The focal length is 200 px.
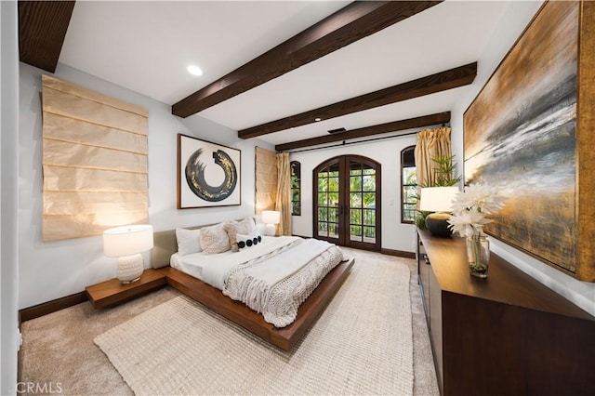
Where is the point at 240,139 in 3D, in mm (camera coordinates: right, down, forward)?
(-1159, -1178, 4016)

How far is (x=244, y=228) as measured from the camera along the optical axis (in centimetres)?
317

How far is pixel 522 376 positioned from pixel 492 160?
1281 mm

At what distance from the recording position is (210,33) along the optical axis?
63.0 inches

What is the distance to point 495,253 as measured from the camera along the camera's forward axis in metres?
1.54

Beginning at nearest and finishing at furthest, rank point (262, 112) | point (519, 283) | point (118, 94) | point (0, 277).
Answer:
point (0, 277) → point (519, 283) → point (118, 94) → point (262, 112)

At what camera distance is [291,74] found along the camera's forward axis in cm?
216

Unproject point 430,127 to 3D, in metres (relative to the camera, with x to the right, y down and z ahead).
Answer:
(2.30, -1.21, 3.41)

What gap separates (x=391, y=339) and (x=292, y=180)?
12.8 ft

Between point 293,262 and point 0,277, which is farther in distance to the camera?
point 293,262

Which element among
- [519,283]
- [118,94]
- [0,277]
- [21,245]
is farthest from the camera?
[118,94]

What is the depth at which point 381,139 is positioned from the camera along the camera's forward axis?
3.95 m

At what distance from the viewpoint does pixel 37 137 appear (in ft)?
6.22

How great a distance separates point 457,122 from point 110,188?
4342mm

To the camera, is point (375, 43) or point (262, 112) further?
point (262, 112)

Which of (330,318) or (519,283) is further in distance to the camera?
(330,318)

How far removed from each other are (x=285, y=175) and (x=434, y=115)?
310 cm

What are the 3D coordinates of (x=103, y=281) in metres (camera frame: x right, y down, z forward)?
(-2.23, 0.96, 2.28)

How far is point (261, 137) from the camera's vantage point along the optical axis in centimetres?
445

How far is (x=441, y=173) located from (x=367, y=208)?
5.18 feet

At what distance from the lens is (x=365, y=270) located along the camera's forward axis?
3.09 metres

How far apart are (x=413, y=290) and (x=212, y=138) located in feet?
12.4

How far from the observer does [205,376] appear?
4.48ft
